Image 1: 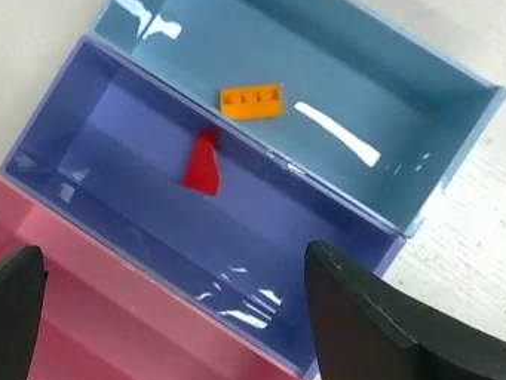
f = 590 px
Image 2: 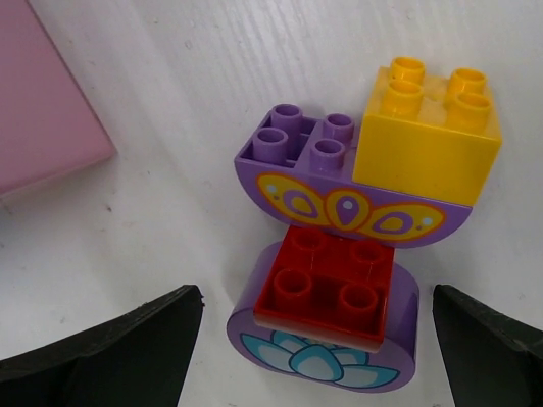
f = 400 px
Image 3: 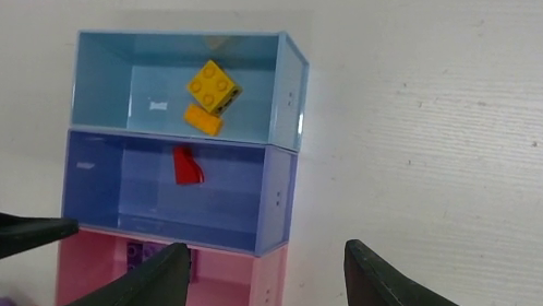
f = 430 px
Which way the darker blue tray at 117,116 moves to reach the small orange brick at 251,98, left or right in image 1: right.
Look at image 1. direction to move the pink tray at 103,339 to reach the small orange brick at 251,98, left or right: right
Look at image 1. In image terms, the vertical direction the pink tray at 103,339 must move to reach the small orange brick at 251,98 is up.
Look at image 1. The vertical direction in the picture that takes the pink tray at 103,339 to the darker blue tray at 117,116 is up.
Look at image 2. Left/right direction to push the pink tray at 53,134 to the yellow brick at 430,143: right.
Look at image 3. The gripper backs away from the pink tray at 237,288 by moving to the right.
